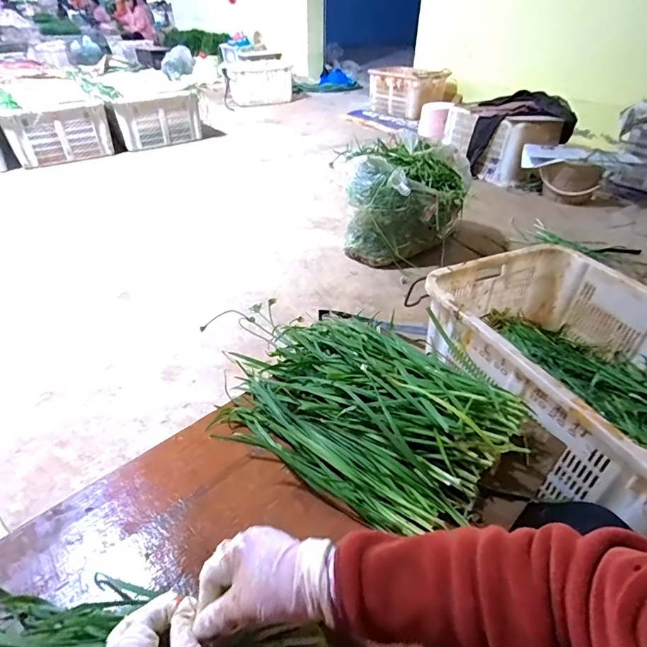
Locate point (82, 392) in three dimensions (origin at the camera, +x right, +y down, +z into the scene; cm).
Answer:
(-71.9, 20.6, 121.2)

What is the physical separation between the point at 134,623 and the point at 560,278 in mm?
1215

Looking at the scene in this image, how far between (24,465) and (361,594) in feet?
3.457

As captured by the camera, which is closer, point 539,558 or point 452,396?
point 539,558

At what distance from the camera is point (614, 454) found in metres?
0.641

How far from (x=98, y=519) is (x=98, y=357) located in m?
0.907

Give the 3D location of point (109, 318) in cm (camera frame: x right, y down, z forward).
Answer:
(-77.9, -1.9, 147.8)

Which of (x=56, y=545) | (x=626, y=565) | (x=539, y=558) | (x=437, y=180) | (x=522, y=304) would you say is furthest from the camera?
(x=437, y=180)

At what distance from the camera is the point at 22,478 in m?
0.980

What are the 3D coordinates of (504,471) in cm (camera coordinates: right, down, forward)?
(26.5, 21.6, 59.4)

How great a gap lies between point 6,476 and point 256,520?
82.4cm

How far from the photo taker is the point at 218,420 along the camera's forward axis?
0.663 m

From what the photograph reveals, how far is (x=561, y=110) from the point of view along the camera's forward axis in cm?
216.1

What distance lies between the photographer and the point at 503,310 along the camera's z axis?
1190 mm

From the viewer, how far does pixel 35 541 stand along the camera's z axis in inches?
20.56

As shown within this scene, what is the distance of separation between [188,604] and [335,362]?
15.78 inches

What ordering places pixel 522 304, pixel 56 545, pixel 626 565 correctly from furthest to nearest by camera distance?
pixel 522 304, pixel 56 545, pixel 626 565

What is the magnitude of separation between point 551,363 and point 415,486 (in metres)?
0.665

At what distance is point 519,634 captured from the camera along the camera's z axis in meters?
0.288

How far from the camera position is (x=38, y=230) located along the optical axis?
2.157m

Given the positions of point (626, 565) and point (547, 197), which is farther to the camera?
point (547, 197)

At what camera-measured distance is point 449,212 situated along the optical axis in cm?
160.9

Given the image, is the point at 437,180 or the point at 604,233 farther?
the point at 604,233
